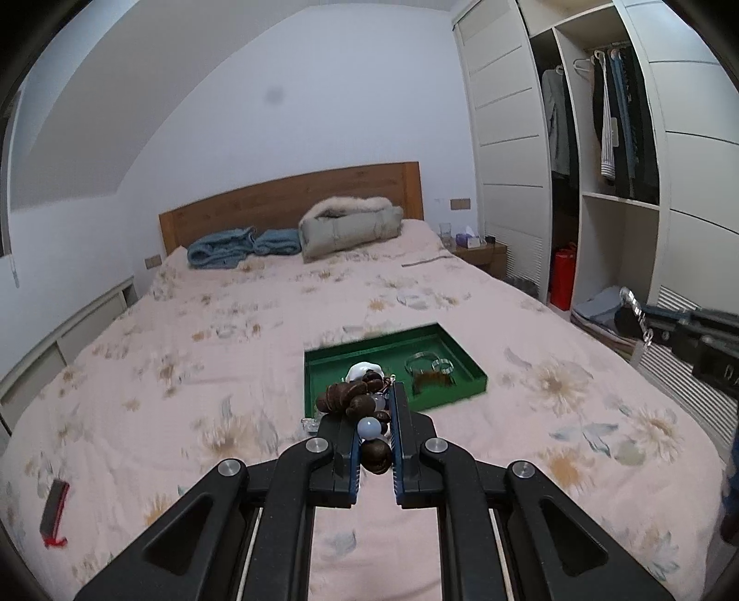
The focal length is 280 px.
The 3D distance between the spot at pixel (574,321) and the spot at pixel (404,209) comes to 4.2 feet.
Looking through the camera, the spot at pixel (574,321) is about 4.2 feet away.
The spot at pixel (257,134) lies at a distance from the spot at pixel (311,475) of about 6.6 feet.
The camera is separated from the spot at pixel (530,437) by 1.1 feet.
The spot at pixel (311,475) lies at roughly 0.2 feet from the camera.
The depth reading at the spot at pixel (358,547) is 0.8 feet.
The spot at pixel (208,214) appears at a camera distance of 5.2 feet.
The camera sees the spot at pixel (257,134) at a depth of 4.9 feet.
